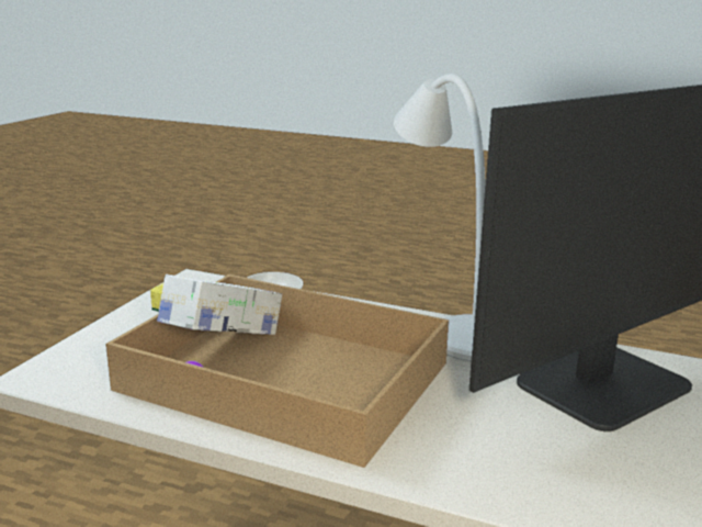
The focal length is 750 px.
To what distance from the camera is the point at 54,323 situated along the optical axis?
2.694 metres

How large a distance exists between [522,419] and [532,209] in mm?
307

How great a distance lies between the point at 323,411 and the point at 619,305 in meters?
0.453

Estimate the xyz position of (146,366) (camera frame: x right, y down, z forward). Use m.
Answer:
(-0.279, 0.140, 1.025)

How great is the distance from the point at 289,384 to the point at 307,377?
0.035 m

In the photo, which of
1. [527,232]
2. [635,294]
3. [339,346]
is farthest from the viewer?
[339,346]

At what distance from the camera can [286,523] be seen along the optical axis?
172.2 centimetres

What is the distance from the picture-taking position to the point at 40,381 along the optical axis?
1.095 m

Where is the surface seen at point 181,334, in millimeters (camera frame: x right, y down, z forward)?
(-269, 112, 1194)

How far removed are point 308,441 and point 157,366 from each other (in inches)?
9.36

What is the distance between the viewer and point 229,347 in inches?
47.19

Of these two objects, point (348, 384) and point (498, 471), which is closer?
point (498, 471)

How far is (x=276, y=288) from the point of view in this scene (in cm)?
125.6

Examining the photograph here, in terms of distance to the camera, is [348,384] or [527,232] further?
[348,384]

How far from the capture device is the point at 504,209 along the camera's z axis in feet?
2.799

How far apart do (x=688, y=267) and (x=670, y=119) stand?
0.855 feet

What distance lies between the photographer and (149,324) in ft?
3.669

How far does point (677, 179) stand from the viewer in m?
1.052

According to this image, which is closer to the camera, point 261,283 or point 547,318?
point 547,318

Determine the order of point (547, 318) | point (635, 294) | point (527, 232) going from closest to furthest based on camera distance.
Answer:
1. point (527, 232)
2. point (547, 318)
3. point (635, 294)

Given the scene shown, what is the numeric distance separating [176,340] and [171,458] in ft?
2.868

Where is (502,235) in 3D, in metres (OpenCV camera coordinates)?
(0.175, -0.032, 0.866)

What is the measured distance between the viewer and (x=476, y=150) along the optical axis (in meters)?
1.157
